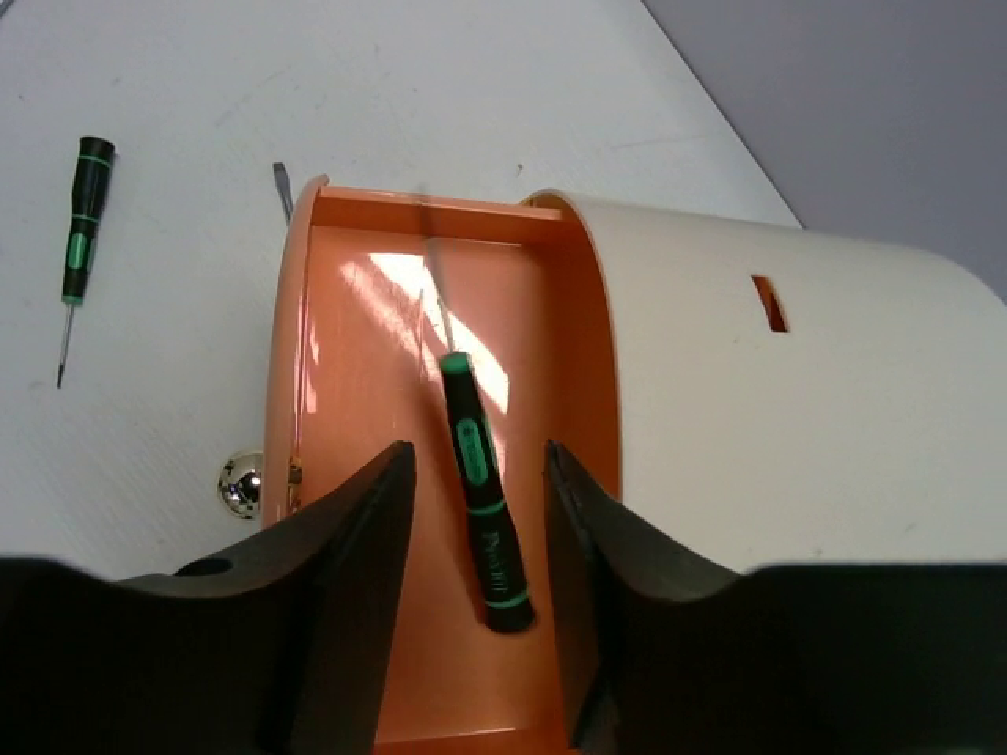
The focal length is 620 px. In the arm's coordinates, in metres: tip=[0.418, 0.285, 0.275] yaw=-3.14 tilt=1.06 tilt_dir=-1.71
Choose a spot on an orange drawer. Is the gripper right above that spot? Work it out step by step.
Orange drawer: pixel (339, 378)
Spot straight below the gripper: (436, 464)
Error right in the picture ≈ -0.035 m
Error up in the picture ≈ 0.030 m
Picture right, in the arm's axes = (cos(yaw), sin(yaw)) = (cos(-3.14), sin(-3.14)) = (-1.000, -0.002)
Picture up, in the arm's axes = (-sin(yaw), cos(yaw)) = (0.002, -1.000)
Move = error right × picture right + error up × picture up = -0.035 × (-1.000, -0.002) + 0.030 × (0.002, -1.000) = (0.035, -0.030) m
Target = tip + move = (0.418, 0.285) + (0.035, -0.030) = (0.453, 0.255) m
Distance to move = √(0.035² + (-0.030)²) = 0.046 m
Lined up (within 0.02 m)? 0.046 ≥ 0.02, so no
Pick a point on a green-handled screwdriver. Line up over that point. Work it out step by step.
Green-handled screwdriver: pixel (485, 504)
Spot straight below the gripper: (436, 464)
Error right in the picture ≈ 0.013 m
Error up in the picture ≈ -0.013 m
Picture right, in the arm's axes = (cos(yaw), sin(yaw)) = (cos(-3.14), sin(-3.14)) = (-1.000, -0.002)
Picture up, in the arm's axes = (-sin(yaw), cos(yaw)) = (0.002, -1.000)
Move = error right × picture right + error up × picture up = 0.013 × (-1.000, -0.002) + (-0.013) × (0.002, -1.000) = (-0.013, 0.013) m
Target = tip + move = (0.418, 0.285) + (-0.013, 0.013) = (0.405, 0.298) m
Distance to move = √((-0.013)² + 0.013²) = 0.018 m
Already lined up (within 0.02 m)? 0.018 < 0.02, so yes
